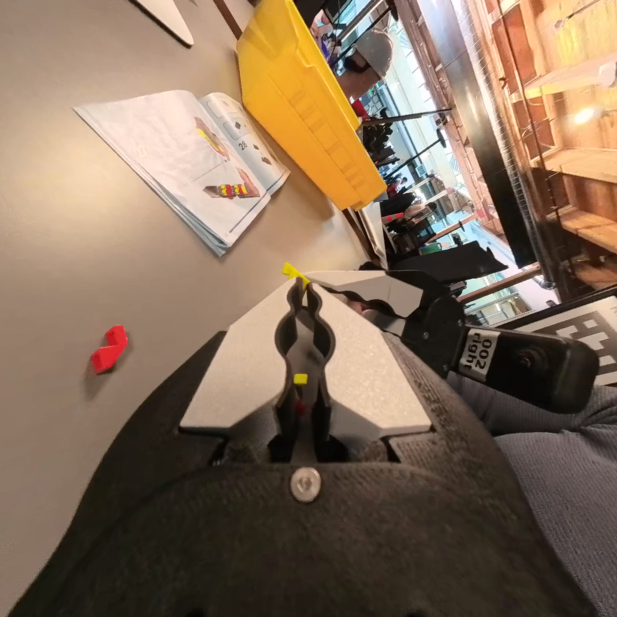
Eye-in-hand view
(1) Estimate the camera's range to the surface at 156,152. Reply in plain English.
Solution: Along the camera's viewing axis, the surface at 156,152 is 167 mm out.
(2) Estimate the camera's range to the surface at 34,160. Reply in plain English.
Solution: Along the camera's viewing axis, the surface at 34,160 is 110 mm out.
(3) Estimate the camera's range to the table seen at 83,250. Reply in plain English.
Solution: Along the camera's viewing axis, the table seen at 83,250 is 111 mm out.
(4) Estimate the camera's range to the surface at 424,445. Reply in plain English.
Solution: Along the camera's viewing axis, the surface at 424,445 is 61 mm out.
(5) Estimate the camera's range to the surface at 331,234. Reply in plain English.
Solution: Along the camera's viewing axis, the surface at 331,234 is 448 mm out.
